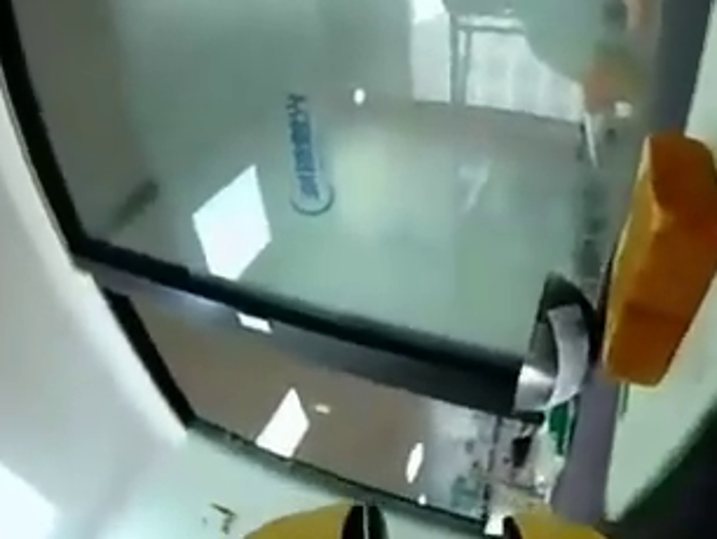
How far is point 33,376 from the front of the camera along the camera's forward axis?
58.13 inches

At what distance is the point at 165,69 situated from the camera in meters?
0.884

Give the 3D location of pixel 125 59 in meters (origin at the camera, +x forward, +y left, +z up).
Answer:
(0.914, 0.515, 0.442)

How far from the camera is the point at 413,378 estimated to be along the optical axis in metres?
1.065

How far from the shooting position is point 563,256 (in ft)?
2.536

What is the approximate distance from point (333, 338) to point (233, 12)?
2.311 ft

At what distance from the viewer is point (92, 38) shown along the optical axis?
0.921 meters

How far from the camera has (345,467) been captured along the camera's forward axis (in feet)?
5.965

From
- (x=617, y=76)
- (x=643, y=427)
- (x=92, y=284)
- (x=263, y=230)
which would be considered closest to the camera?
(x=643, y=427)

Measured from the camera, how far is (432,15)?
616 millimetres

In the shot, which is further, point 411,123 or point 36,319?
point 36,319

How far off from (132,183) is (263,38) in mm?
611

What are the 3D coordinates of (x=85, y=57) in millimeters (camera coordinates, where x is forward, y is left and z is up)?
(967, 663, 491)

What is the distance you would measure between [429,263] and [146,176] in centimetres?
72.1

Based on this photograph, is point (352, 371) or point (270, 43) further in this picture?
point (352, 371)

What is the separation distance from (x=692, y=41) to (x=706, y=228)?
230mm

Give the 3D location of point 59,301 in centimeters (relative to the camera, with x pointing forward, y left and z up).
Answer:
(151.7, 106.1, -10.3)

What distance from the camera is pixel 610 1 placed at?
1.629 feet

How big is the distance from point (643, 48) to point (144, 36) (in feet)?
2.903

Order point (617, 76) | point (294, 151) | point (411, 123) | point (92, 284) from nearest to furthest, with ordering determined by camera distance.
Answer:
1. point (617, 76)
2. point (411, 123)
3. point (294, 151)
4. point (92, 284)

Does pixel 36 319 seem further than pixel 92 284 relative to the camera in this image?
No

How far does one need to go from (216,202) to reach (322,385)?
0.710 metres

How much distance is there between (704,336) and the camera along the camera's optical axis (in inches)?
6.59
